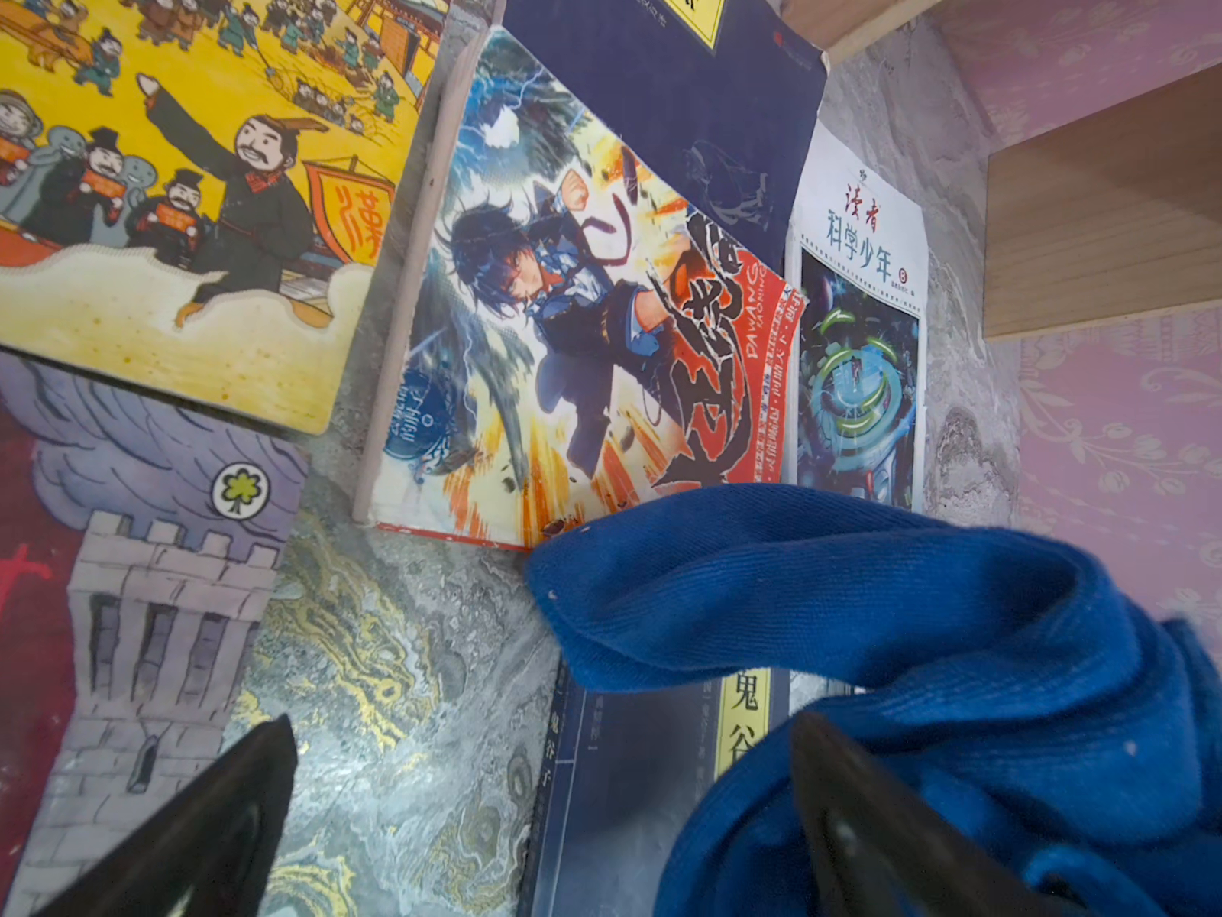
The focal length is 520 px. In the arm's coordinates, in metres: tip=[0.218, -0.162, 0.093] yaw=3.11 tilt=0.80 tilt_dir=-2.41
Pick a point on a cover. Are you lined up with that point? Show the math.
Cover: at (591, 390)
Spot straight below the gripper: (385, 633)
Offset right in the picture ≈ 0.072 m
Offset up in the picture ≈ 0.076 m
Picture right, in the arm's axes = (cos(yaw), sin(yaw)) = (cos(3.11), sin(3.11)) = (-1.000, 0.032)
Picture up, in the arm's axes = (-sin(yaw), cos(yaw)) = (-0.032, -1.000)
Move = offset right × picture right + offset up × picture up = 0.072 × (-1.000, 0.032) + 0.076 × (-0.032, -1.000) = (-0.074, -0.074) m
New position = tip + move = (0.218, -0.162) + (-0.074, -0.074) = (0.144, -0.236) m
Length of the move = √((-0.074)² + (-0.074)²) = 0.105 m
Lined up (within 0.02 m)? 0.105 ≥ 0.02, so no
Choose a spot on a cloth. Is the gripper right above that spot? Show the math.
Cloth: at (1045, 708)
Spot straight below the gripper: (385, 633)
Offset right in the picture ≈ 0.094 m
Offset up in the picture ≈ -0.001 m
Picture right, in the arm's axes = (cos(yaw), sin(yaw)) = (cos(3.11), sin(3.11)) = (-1.000, 0.032)
Picture up, in the arm's axes = (-sin(yaw), cos(yaw)) = (-0.032, -1.000)
Move = offset right × picture right + offset up × picture up = 0.094 × (-1.000, 0.032) + (-0.001) × (-0.032, -1.000) = (-0.094, 0.004) m
New position = tip + move = (0.218, -0.162) + (-0.094, 0.004) = (0.124, -0.158) m
Length of the move = √((-0.094)² + 0.004²) = 0.094 m
Lined up (within 0.02 m)? 0.094 ≥ 0.02, so no
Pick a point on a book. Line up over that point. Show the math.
Book: at (52, 523)
Spot straight below the gripper: (385, 633)
Offset right in the picture ≈ -0.077 m
Offset up in the picture ≈ 0.037 m
Picture right, in the arm's axes = (cos(yaw), sin(yaw)) = (cos(3.11), sin(3.11)) = (-1.000, 0.032)
Picture up, in the arm's axes = (-sin(yaw), cos(yaw)) = (-0.032, -1.000)
Move = offset right × picture right + offset up × picture up = -0.077 × (-1.000, 0.032) + 0.037 × (-0.032, -1.000) = (0.076, -0.039) m
New position = tip + move = (0.218, -0.162) + (0.076, -0.039) = (0.294, -0.201) m
Length of the move = √(0.076² + (-0.039)²) = 0.085 m
Lined up before the move (within 0.02 m)? 0.085 ≥ 0.02, so no
